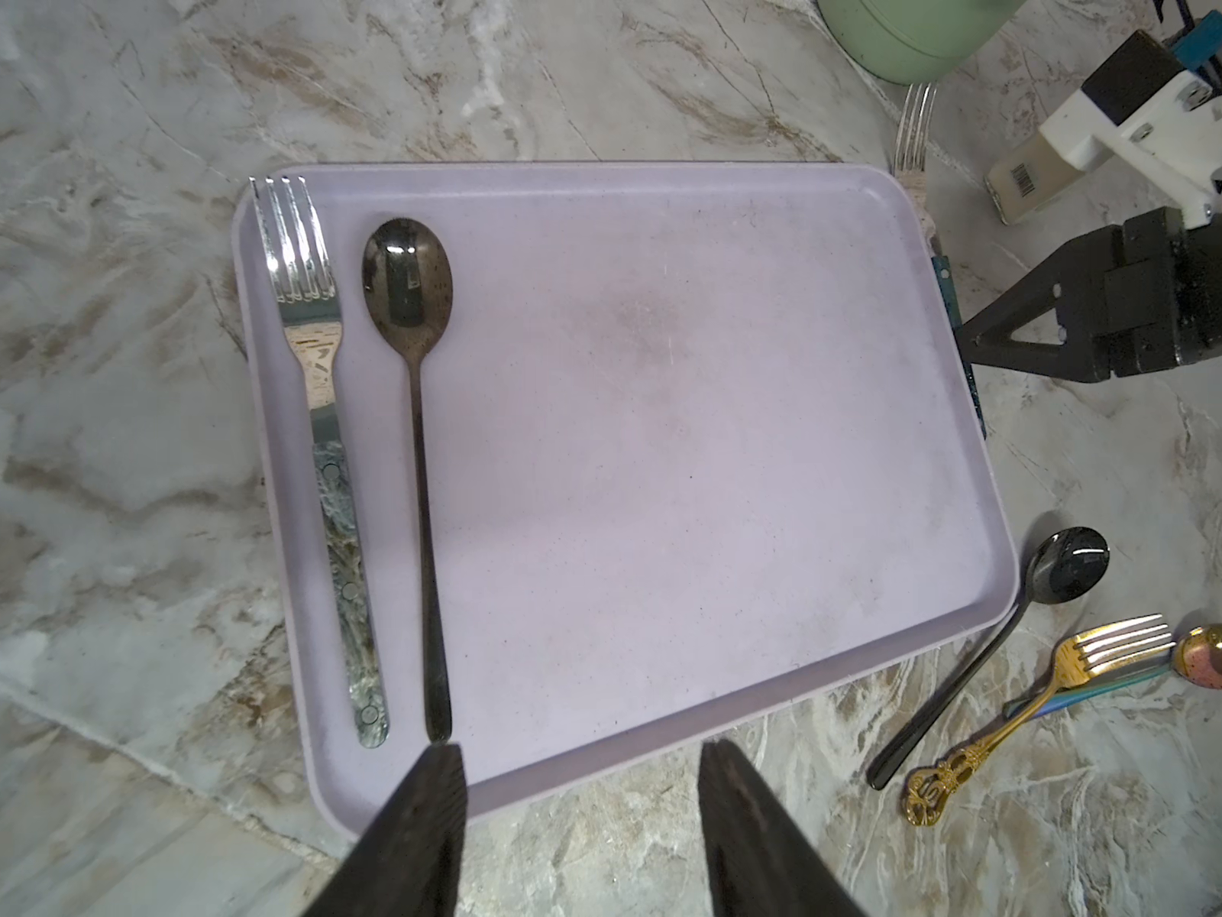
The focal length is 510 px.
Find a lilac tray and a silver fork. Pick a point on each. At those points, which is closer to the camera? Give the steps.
Lilac tray: at (696, 436), depth: about 26.3 cm
Silver fork: at (328, 444), depth: about 21.1 cm
Comparison: 21.1 < 26.3
Answer: silver fork
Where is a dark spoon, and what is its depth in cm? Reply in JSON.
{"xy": [419, 444], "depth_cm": 22.3}
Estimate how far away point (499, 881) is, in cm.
21.0
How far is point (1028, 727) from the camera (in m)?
0.300
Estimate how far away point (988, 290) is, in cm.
34.8
